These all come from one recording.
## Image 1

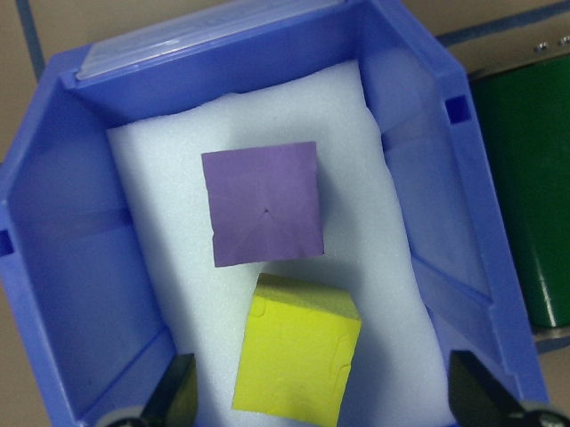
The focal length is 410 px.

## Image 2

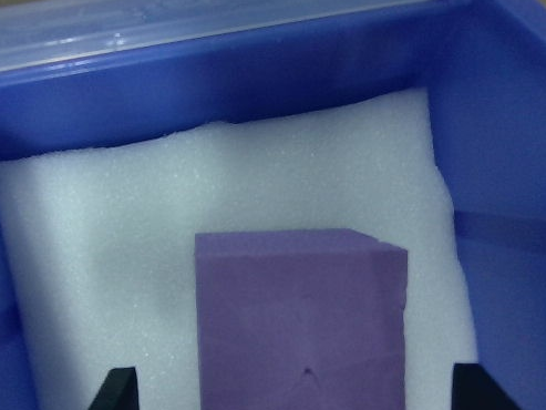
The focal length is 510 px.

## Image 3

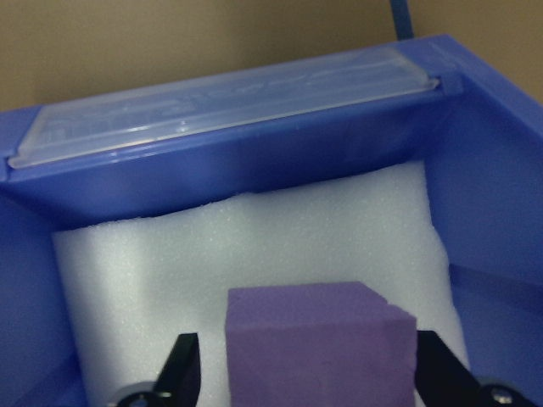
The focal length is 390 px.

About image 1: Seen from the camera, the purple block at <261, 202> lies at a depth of 8 in.
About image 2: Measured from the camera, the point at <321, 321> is 5 in away.
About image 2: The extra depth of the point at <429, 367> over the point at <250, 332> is 3 in.
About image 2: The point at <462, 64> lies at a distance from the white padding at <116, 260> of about 6 in.
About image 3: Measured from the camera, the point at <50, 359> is 6 in away.
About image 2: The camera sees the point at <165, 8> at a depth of 7 in.
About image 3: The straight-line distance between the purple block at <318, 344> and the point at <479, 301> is 4 in.
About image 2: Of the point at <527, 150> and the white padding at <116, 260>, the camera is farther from the white padding at <116, 260>.
